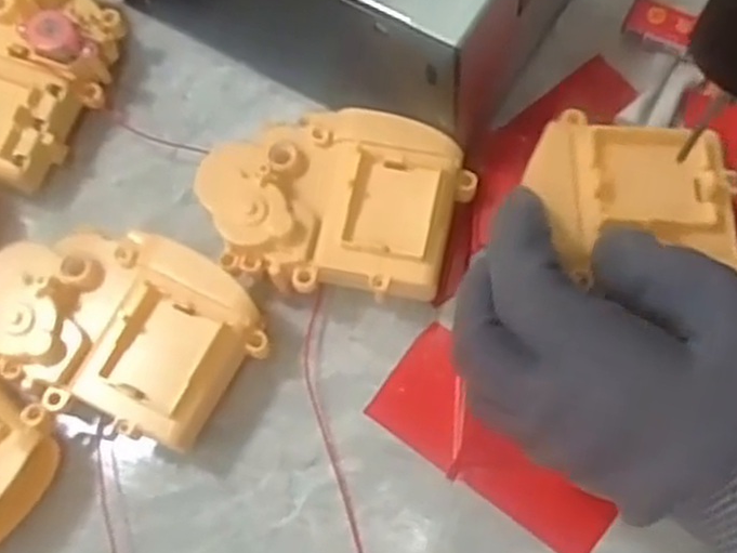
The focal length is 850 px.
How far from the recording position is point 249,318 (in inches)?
12.67

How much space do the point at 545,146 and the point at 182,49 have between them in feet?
0.647

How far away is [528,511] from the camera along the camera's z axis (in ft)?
1.018

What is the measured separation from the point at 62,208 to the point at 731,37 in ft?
0.916

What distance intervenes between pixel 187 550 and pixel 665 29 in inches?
11.46

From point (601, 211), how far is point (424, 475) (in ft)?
0.396

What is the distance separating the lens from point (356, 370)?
1.105ft

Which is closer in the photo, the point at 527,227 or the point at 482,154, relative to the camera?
the point at 527,227

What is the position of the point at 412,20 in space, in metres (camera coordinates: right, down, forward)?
(0.016, -0.087, 0.300)

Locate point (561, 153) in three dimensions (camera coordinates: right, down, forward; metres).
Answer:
(0.063, -0.040, 0.278)

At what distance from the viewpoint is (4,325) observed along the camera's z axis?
1.047 ft

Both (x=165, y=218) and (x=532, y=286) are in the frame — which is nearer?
(x=532, y=286)

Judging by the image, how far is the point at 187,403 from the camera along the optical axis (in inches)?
12.23

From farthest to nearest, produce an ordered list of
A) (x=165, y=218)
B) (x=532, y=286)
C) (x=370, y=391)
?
1. (x=165, y=218)
2. (x=370, y=391)
3. (x=532, y=286)

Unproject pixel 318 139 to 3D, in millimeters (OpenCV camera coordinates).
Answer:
(-19, -54, 346)

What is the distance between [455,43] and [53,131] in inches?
6.91

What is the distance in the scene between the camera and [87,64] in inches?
14.86

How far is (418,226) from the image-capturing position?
1.068ft

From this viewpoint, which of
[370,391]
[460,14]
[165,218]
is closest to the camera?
[460,14]

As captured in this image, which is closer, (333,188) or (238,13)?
(333,188)

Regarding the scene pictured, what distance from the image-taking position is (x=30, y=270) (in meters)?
0.329

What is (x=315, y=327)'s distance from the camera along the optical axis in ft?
1.138

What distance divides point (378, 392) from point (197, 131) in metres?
0.144
